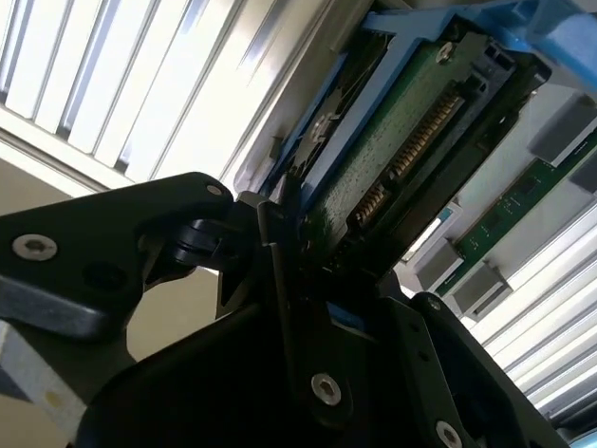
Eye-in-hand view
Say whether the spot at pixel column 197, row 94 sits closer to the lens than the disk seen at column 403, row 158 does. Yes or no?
no
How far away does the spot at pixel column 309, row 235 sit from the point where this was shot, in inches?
The spot at pixel column 309, row 235 sits about 4.6 in away.
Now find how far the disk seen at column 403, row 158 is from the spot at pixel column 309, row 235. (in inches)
I get 1.5 in.
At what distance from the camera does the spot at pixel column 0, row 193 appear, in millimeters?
266 mm from the camera.
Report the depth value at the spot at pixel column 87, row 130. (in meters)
I'd say 0.243 m.
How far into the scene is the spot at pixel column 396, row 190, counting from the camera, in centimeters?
Depth: 9.6 cm.
